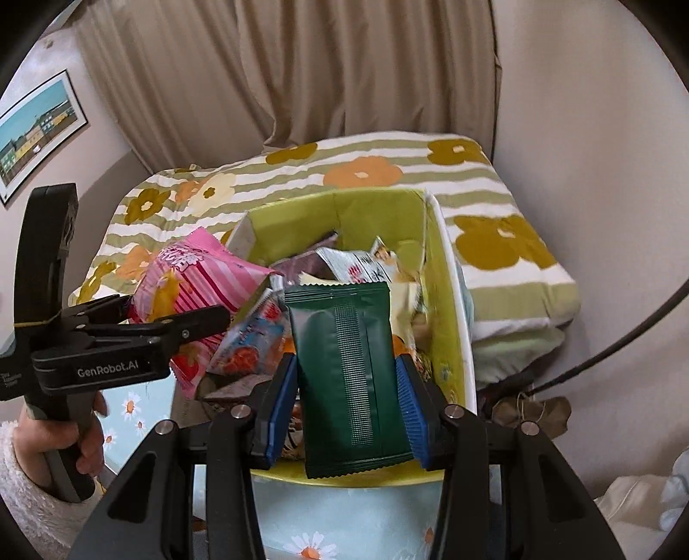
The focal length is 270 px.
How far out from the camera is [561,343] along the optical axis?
509mm

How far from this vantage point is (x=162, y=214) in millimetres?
1036

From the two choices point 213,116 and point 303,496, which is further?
point 213,116

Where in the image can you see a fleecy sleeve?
(26, 496)

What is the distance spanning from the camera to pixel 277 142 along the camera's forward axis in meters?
1.236

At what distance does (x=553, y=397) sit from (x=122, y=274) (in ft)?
5.121

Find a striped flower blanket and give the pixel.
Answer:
[495, 224]

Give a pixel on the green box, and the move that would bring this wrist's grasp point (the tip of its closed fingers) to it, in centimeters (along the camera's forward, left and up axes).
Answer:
(345,211), offset (21.1, 0.3, 14.7)

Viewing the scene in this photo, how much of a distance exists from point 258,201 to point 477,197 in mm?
778

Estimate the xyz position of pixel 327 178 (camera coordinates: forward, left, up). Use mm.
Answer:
(924, 69, 438)

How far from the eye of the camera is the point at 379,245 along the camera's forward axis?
34.1 centimetres

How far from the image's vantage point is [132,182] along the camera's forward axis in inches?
45.26

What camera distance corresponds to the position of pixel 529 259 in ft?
1.550

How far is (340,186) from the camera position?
0.877 meters

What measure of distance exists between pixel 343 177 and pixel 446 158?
0.406m

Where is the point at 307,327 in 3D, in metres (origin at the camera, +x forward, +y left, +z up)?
(0.123, 0.018, -0.015)

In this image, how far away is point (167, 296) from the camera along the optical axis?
145mm

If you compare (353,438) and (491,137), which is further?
(491,137)

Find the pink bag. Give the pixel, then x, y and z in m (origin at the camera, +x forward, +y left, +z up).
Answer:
(194, 280), at (0.151, 0.098, 0.009)

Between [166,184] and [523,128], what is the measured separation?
178.8 cm

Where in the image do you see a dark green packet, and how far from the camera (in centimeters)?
(349, 379), 11.4 centimeters

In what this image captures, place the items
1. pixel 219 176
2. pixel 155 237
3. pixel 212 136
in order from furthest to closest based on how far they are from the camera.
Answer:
pixel 212 136, pixel 219 176, pixel 155 237
